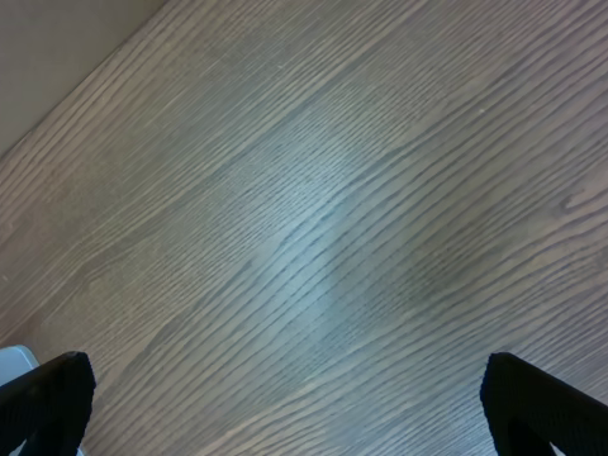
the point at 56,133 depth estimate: 16 in.
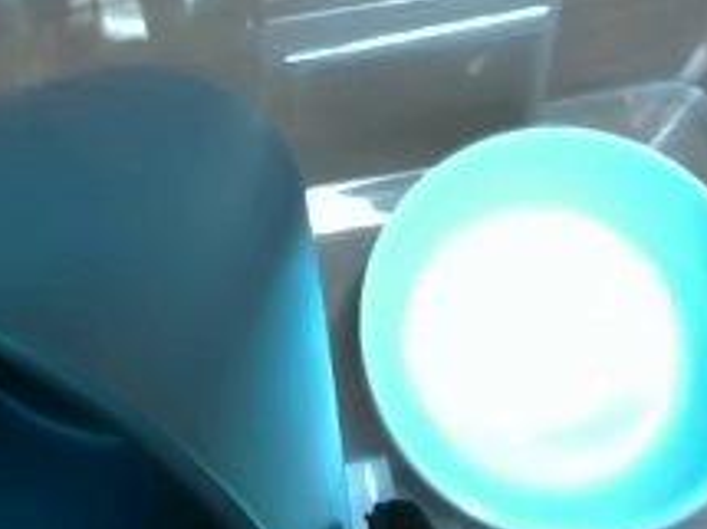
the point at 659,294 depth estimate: 13 in.
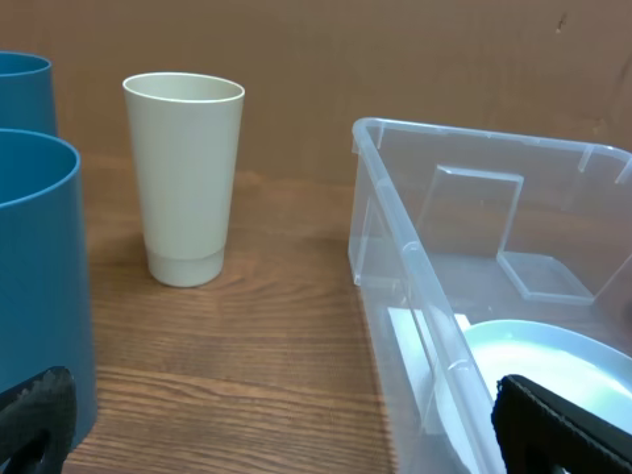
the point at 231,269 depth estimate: 16 in.
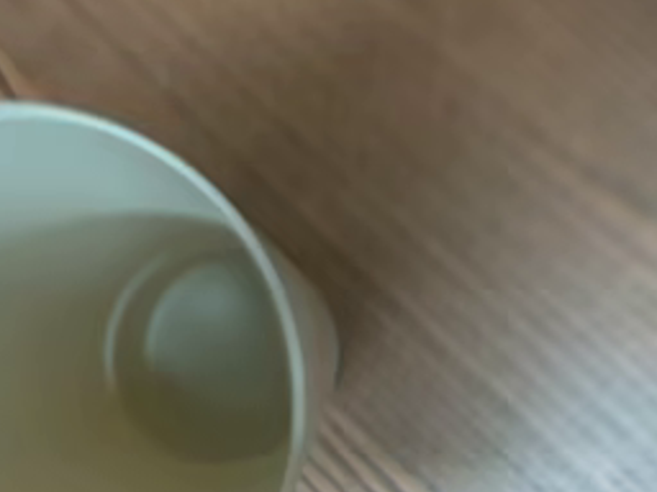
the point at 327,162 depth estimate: 12 in.
